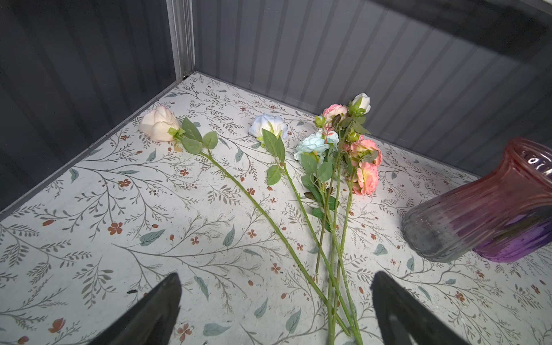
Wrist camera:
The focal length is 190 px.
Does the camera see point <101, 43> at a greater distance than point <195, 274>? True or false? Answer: True.
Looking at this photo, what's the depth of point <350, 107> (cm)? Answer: About 53.9 cm.
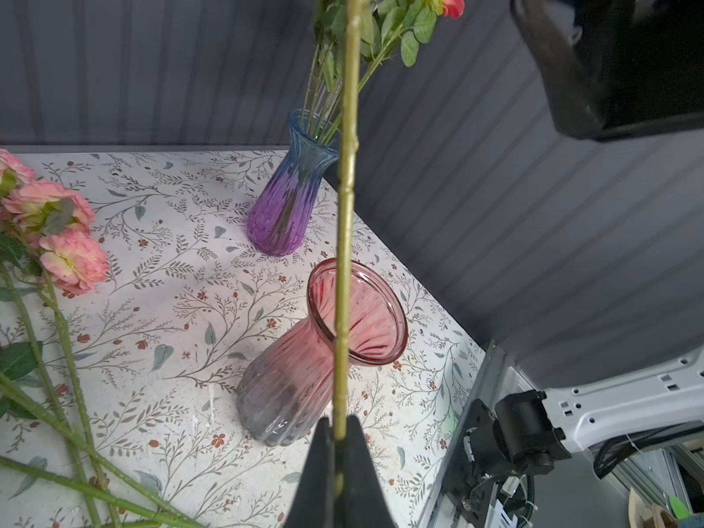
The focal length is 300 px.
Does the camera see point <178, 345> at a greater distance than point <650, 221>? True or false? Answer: False.
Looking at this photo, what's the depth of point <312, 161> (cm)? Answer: About 42.9 cm.
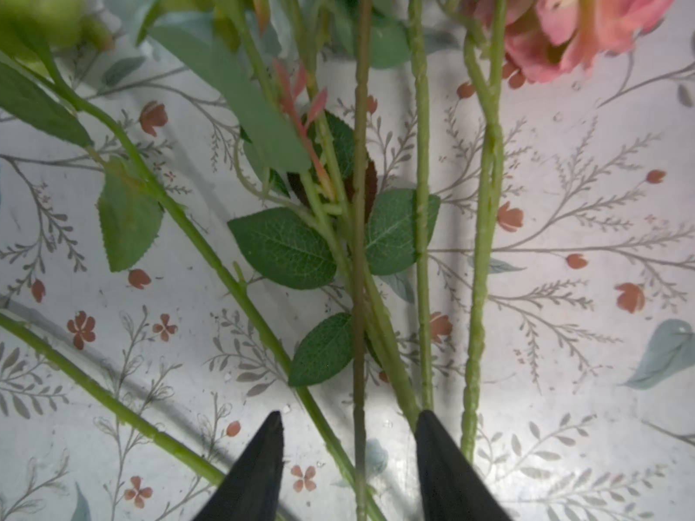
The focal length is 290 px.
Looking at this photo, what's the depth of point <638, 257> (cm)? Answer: About 11.9 cm.
